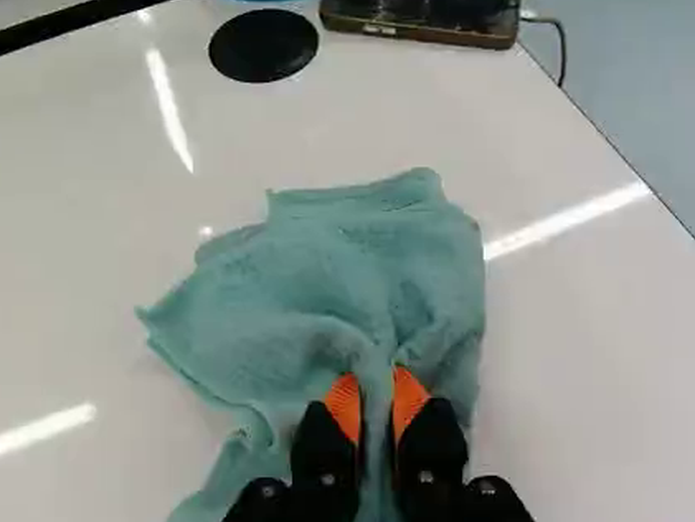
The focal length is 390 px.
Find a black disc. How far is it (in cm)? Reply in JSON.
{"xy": [264, 45], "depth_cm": 31.9}
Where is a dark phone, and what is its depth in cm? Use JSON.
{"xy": [463, 9], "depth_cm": 32.0}
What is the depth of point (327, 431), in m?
0.126
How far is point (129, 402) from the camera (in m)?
0.215
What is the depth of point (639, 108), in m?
1.363
